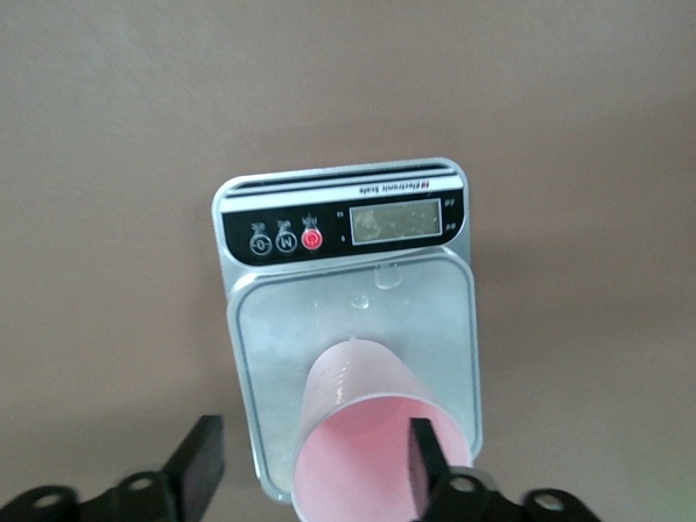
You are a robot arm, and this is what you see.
how far away is the pink cup from the camera in this shot
Don't guess: give "none" if it isn't shown. 9.0 in
how far is the surface at (106, 290) from the surface at (401, 367) in real life 7.1 in
